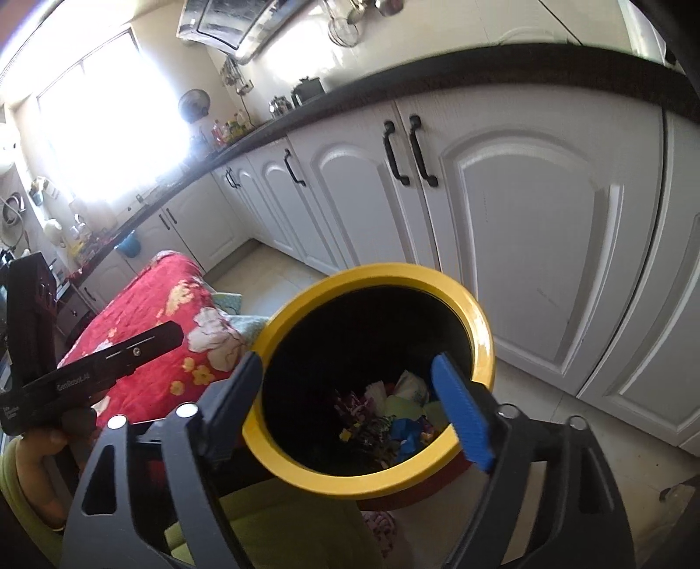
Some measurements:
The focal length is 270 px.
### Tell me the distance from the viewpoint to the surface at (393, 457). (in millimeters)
313 mm

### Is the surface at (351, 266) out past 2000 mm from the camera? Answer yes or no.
No

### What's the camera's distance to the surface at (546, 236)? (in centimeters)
30.5 cm

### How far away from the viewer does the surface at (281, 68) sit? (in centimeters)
115.1 cm

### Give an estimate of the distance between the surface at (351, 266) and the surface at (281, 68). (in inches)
51.6 in

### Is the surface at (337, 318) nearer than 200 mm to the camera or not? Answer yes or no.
No

